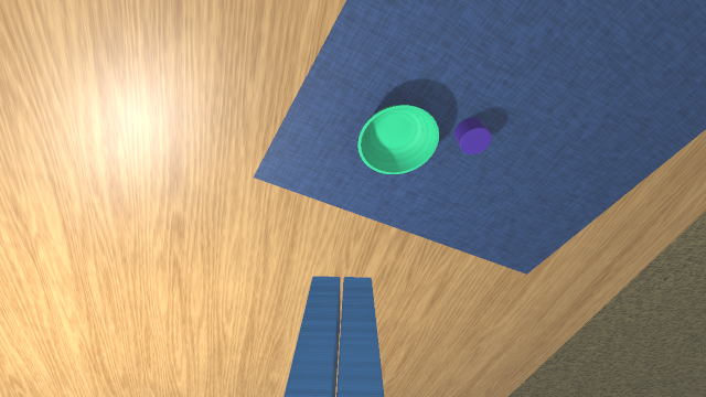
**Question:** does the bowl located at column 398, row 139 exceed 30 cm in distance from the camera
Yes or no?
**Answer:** yes

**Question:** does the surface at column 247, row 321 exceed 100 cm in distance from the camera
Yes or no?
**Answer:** no

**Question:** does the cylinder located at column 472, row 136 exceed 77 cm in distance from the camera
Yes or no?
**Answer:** no

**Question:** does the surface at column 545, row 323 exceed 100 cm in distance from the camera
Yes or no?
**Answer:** no

